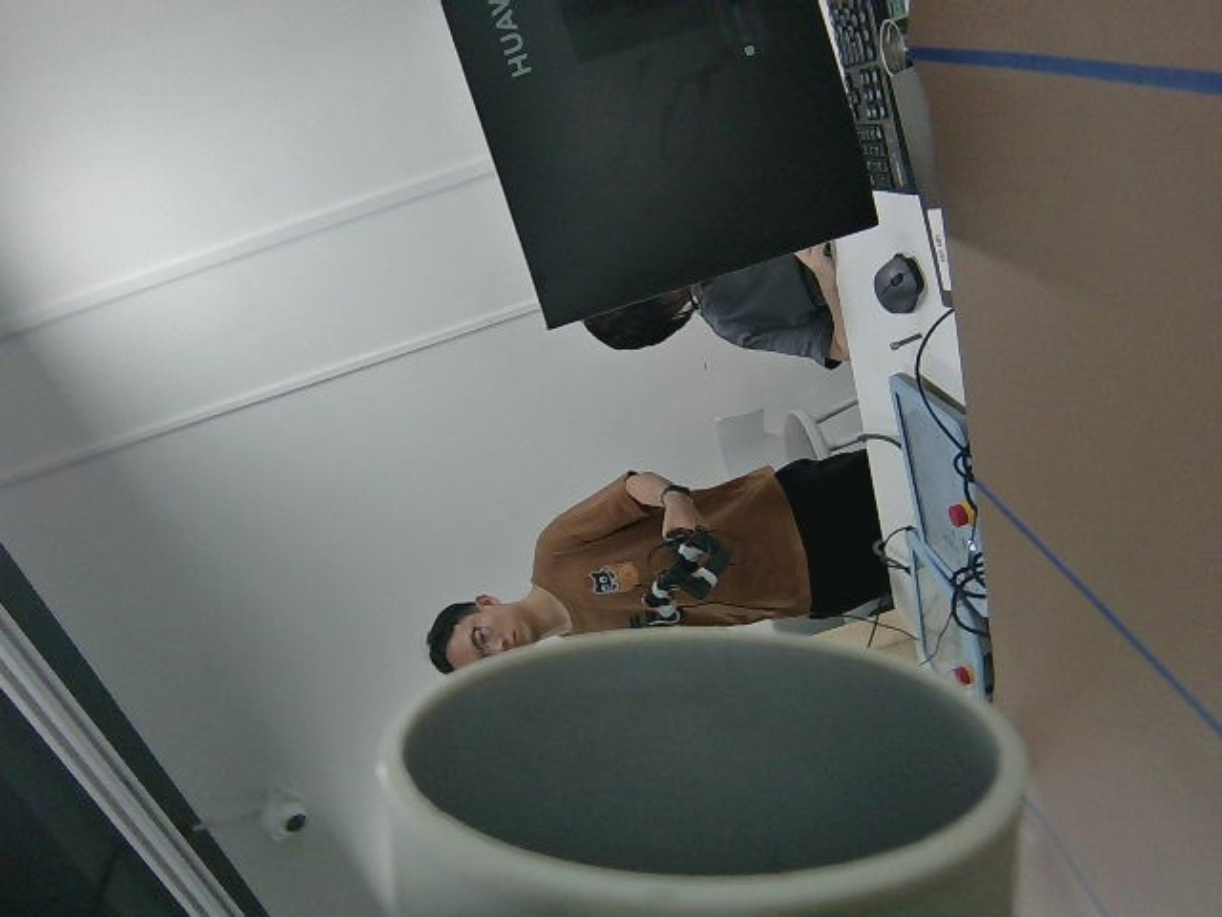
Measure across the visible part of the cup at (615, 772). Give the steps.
True span: about 8.7 cm
Edges: (380, 772), (1024, 772)
Apparent span = 1024 - 380 = 644 px
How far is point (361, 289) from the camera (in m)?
2.618
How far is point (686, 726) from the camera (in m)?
0.159
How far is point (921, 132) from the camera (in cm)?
80.7
